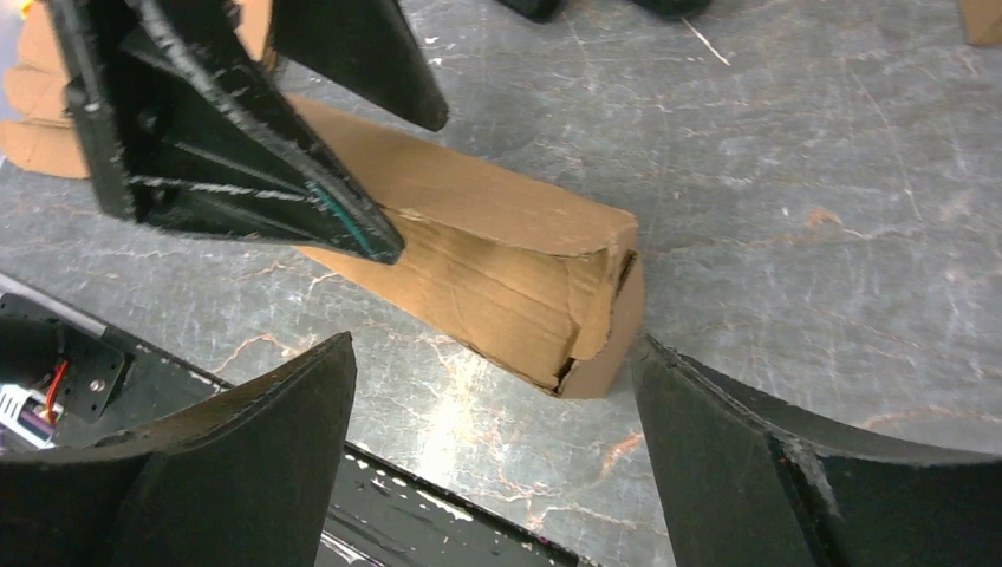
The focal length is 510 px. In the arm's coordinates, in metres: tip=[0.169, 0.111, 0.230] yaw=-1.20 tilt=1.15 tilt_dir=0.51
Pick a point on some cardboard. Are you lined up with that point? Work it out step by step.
Cardboard: pixel (978, 36)
Going straight down, the gripper lands at: (521, 354)
Error right in the picture ≈ 0.263 m
Error up in the picture ≈ 0.218 m
Picture right, in the arm's axes = (cos(yaw), sin(yaw)) = (cos(-1.20), sin(-1.20)) = (0.362, -0.932)
Picture up, in the arm's axes = (-sin(yaw), cos(yaw)) = (0.932, 0.362)
Move = error right * picture right + error up * picture up = 0.263 * (0.362, -0.932) + 0.218 * (0.932, 0.362) = (0.298, -0.166) m
New position = tip + move = (0.169, 0.111) + (0.298, -0.166) = (0.467, -0.055) m
Length of the move = sqrt(0.298^2 + (-0.166)^2) = 0.341 m
Lined up (within 0.02 m)? 0.341 >= 0.02, so no
